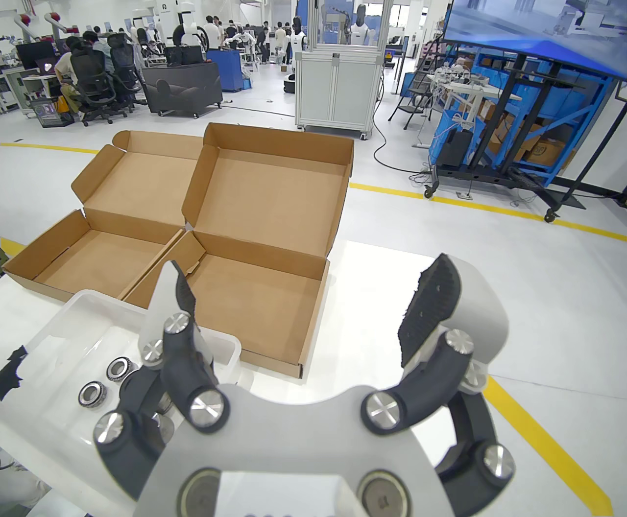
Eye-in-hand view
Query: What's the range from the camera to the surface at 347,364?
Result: 38.4cm
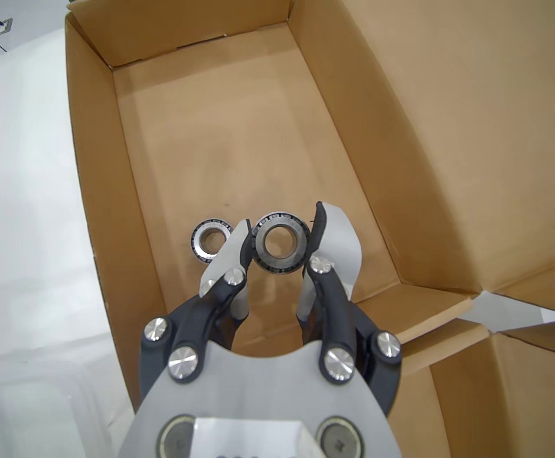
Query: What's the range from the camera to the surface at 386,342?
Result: 6.4cm
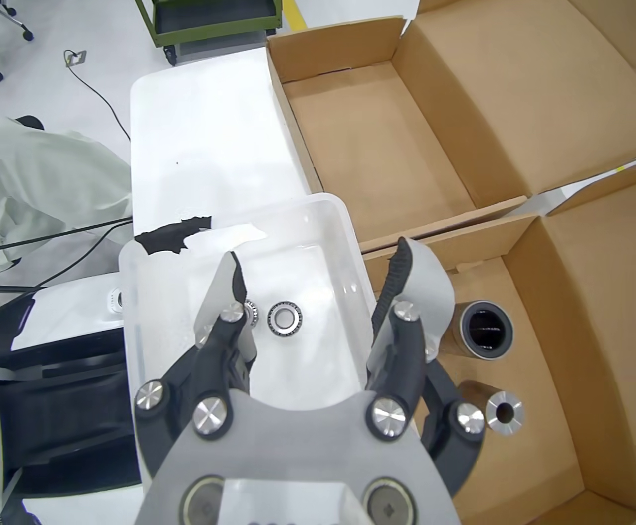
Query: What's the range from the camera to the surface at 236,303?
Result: 9.2cm
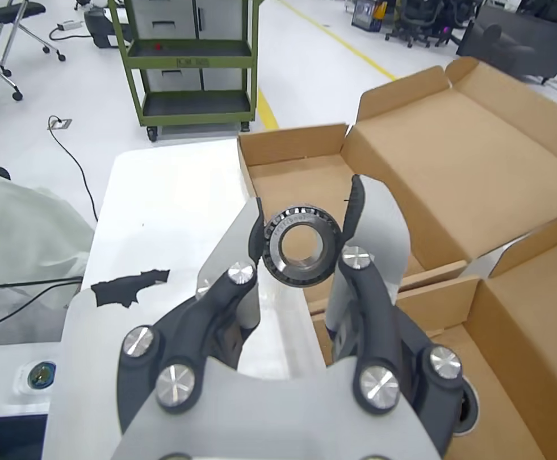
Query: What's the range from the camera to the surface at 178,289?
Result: 26.6cm
